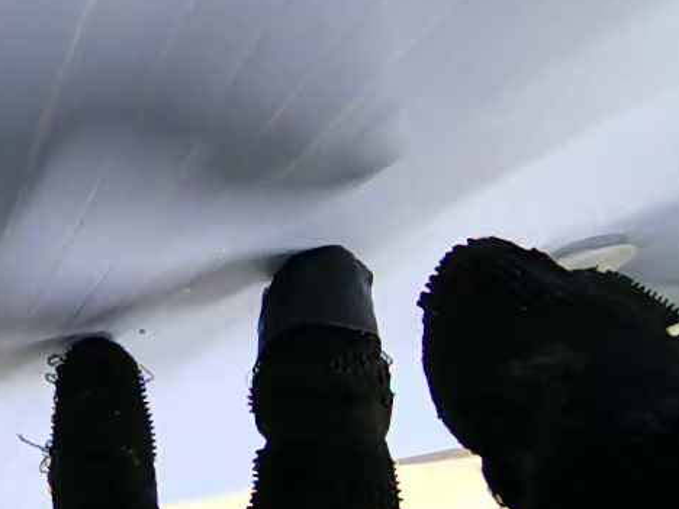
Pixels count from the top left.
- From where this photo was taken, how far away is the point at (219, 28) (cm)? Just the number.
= 8.4
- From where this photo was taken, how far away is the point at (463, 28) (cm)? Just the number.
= 10.0
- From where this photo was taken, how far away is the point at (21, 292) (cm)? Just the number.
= 11.3
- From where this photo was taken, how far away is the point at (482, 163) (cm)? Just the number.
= 13.2
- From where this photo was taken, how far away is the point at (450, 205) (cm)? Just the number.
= 14.0
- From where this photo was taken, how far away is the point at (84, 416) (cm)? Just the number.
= 12.3
